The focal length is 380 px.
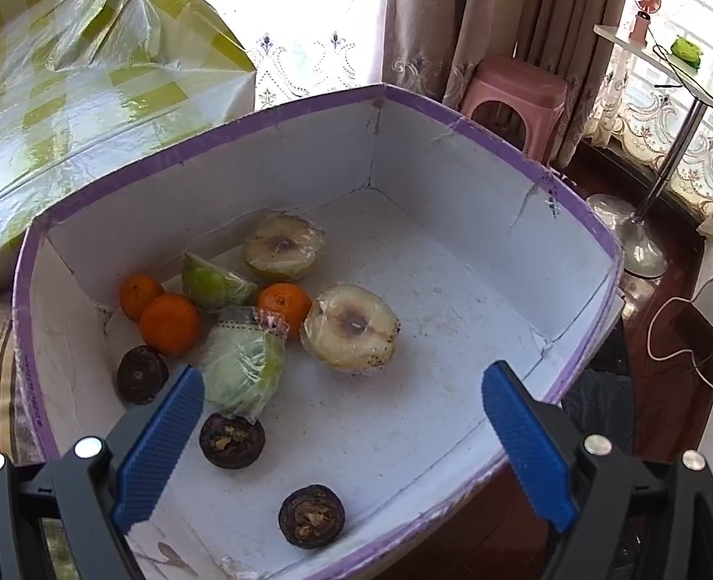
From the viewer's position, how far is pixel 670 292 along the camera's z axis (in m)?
1.070

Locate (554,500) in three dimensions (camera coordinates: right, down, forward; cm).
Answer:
(4.3, 4.6, 6.6)

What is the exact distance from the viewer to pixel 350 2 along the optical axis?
0.837 m

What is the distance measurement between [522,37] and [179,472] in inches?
61.85

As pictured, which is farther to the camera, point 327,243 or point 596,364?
point 596,364

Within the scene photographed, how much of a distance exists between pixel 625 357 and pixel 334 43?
1238mm

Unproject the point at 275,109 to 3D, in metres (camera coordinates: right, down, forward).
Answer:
(-0.059, -0.131, 0.253)

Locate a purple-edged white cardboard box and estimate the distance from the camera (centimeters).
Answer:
[500,149], 25.3 centimeters

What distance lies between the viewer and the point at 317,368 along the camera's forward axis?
0.262m

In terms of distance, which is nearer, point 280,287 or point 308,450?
point 308,450

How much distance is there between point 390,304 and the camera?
0.298 meters

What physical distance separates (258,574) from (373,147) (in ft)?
1.152

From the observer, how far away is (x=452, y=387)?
0.850ft

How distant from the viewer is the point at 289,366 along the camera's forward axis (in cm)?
26.1

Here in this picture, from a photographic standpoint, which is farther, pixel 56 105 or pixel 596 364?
pixel 596 364

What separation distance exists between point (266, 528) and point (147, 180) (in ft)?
0.769

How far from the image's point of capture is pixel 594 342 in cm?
15.2

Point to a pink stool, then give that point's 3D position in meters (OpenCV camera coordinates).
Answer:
(516, 96), at (0.449, -0.528, 0.897)

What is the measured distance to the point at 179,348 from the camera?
0.237 meters

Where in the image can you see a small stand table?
(679, 147)
